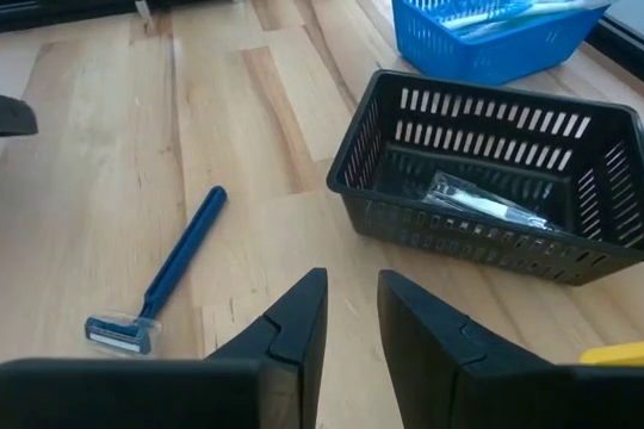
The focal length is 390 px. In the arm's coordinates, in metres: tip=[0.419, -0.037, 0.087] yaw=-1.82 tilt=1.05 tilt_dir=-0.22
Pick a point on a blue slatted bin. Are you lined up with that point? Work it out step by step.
Blue slatted bin: pixel (494, 39)
Where the gripper would land, going straight down: (355, 388)
Offset right in the picture ≈ 0.111 m
Offset up in the picture ≈ 0.224 m
Picture right, in the arm's axes = (cos(yaw), sin(yaw)) = (cos(-1.82), sin(-1.82)) = (-0.247, -0.969)
Picture up, in the arm's axes = (-sin(yaw), cos(yaw)) = (0.969, -0.247)
Move = offset right × picture right + offset up × picture up = 0.111 × (-0.247, -0.969) + 0.224 × (0.969, -0.247) = (0.190, -0.163) m
New position = tip + move = (0.419, -0.037) + (0.190, -0.163) = (0.609, -0.200) m
Length of the move = √(0.190² + (-0.163)²) = 0.250 m
Lined up (within 0.02 m)? 0.250 ≥ 0.02, so no
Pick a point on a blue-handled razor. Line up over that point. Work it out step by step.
Blue-handled razor: pixel (165, 274)
Where the gripper would land, going straight down: (355, 388)
Offset right in the picture ≈ -0.106 m
Offset up in the picture ≈ 0.060 m
Picture right, in the arm's axes = (cos(yaw), sin(yaw)) = (cos(-1.82), sin(-1.82)) = (-0.247, -0.969)
Picture up, in the arm's axes = (-sin(yaw), cos(yaw)) = (0.969, -0.247)
Move = offset right × picture right + offset up × picture up = -0.106 × (-0.247, -0.969) + 0.060 × (0.969, -0.247) = (0.084, 0.088) m
New position = tip + move = (0.419, -0.037) + (0.084, 0.088) = (0.503, 0.051) m
Length of the move = √(0.084² + 0.088²) = 0.122 m
Lined up already (within 0.02 m)? 0.122 ≥ 0.02, so no
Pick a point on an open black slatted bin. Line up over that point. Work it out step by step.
Open black slatted bin: pixel (503, 179)
Where the gripper would land, going straight down: (355, 388)
Offset right in the picture ≈ 0.106 m
Offset up in the picture ≈ 0.131 m
Picture right, in the arm's axes = (cos(yaw), sin(yaw)) = (cos(-1.82), sin(-1.82)) = (-0.247, -0.969)
Picture up, in the arm's axes = (-sin(yaw), cos(yaw)) = (0.969, -0.247)
Move = offset right × picture right + offset up × picture up = 0.106 × (-0.247, -0.969) + 0.131 × (0.969, -0.247) = (0.101, -0.135) m
New position = tip + move = (0.419, -0.037) + (0.101, -0.135) = (0.520, -0.172) m
Length of the move = √(0.101² + (-0.135)²) = 0.169 m
Lined up already (within 0.02 m)? 0.169 ≥ 0.02, so no
